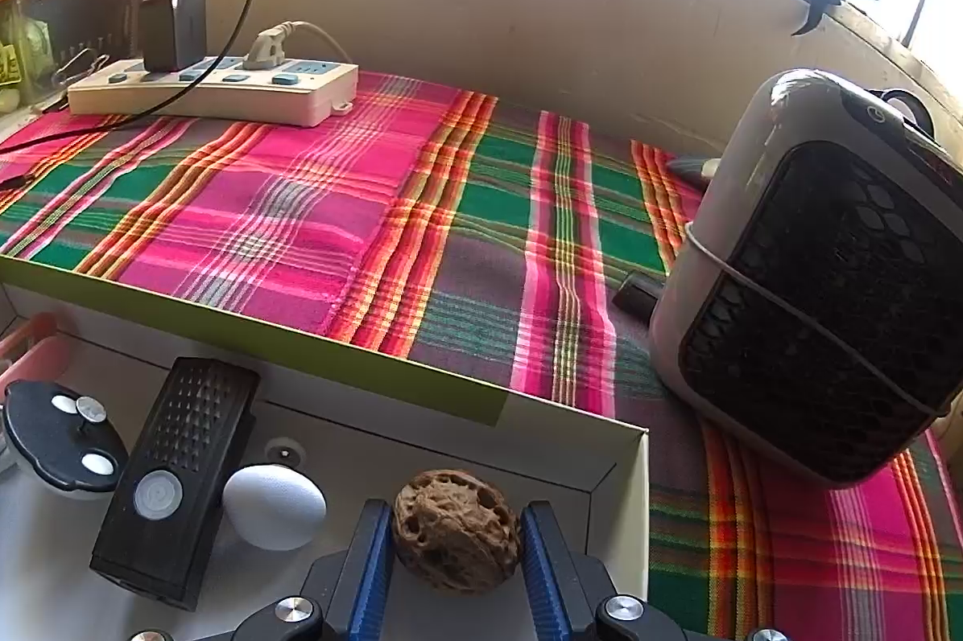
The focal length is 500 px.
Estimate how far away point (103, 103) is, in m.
0.268
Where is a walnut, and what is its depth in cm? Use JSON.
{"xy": [453, 524], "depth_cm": 10.0}
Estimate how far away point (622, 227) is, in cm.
25.3
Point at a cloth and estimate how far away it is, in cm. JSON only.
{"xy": [457, 230], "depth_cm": 21.6}
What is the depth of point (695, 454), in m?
0.161
